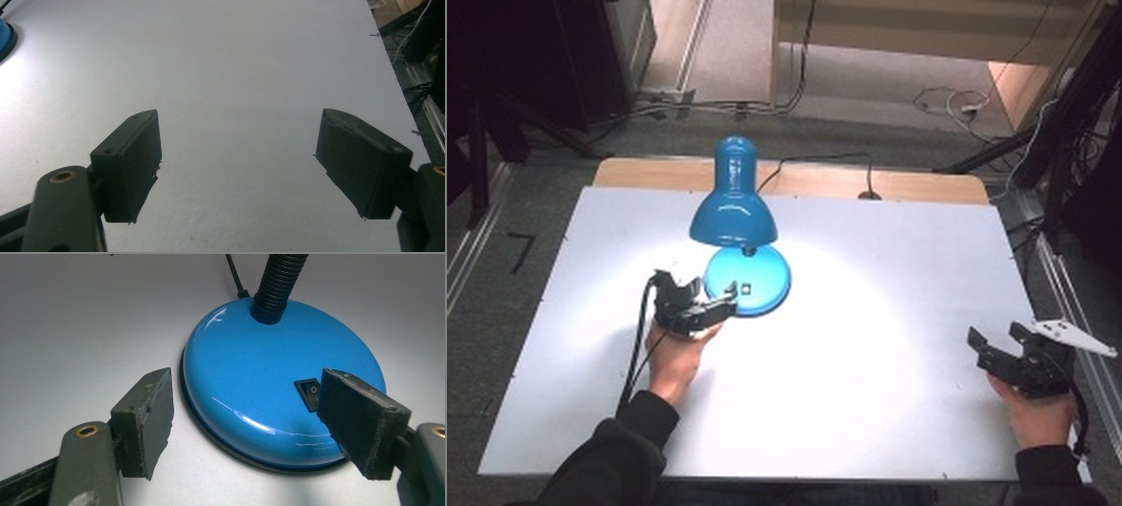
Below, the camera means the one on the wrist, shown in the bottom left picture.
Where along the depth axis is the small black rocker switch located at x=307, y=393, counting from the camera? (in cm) 13.2 centimeters
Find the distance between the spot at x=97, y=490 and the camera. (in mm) 45 millimeters
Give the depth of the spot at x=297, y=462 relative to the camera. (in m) 0.121 meters
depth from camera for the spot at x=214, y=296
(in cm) 22.4 centimeters
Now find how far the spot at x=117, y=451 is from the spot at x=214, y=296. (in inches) 7.6 inches
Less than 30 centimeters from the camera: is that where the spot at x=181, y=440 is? yes
